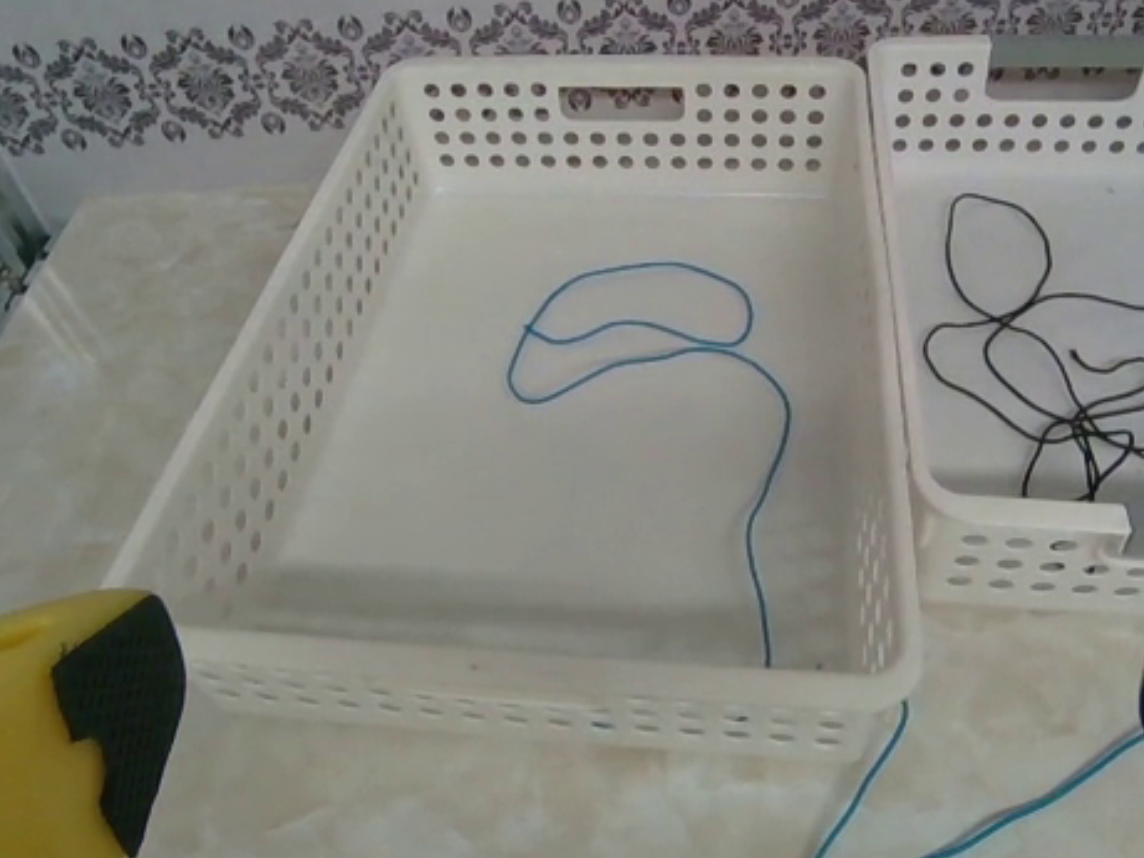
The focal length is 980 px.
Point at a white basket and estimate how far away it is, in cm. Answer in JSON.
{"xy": [378, 541], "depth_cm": 40.6}
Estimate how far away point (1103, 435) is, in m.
0.42
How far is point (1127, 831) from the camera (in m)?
0.31
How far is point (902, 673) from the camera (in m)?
0.27
